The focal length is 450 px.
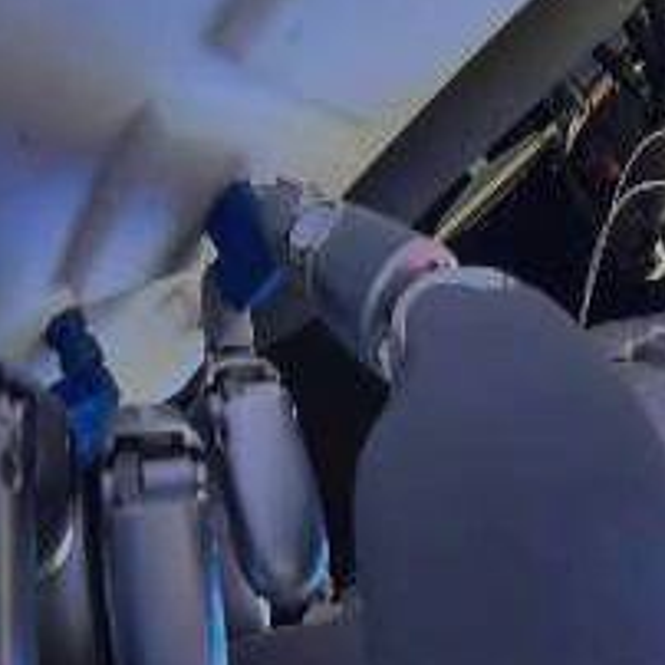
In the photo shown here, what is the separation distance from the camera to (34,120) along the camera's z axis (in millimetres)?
66

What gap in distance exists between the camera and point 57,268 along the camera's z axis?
102 mm

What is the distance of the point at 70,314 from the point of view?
0.12 meters

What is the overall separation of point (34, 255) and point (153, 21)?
0.05 m

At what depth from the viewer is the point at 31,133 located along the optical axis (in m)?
0.07

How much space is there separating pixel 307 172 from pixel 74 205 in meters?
0.10

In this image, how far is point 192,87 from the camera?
89mm

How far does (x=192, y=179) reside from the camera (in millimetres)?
114

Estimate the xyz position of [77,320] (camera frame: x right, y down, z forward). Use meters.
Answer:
(-0.079, -0.004, 0.125)

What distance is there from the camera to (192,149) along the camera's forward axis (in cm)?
10.5

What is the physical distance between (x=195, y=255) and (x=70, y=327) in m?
0.05

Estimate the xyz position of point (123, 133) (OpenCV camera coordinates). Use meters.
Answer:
(-0.044, -0.034, 0.085)

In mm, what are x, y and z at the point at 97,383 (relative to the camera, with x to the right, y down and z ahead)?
(-72, 12, 125)

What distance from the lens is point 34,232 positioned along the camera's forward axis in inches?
3.37

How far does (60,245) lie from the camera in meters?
0.10

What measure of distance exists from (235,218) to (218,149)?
0.02 meters
